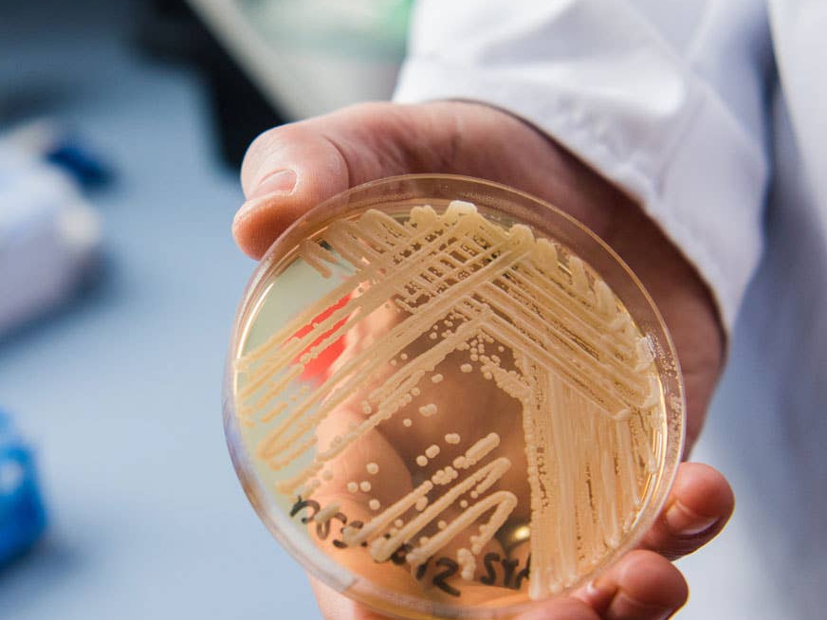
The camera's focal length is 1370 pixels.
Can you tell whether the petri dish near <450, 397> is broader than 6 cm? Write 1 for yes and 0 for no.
1
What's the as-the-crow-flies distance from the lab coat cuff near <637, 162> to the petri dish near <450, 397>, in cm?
~8.1 cm
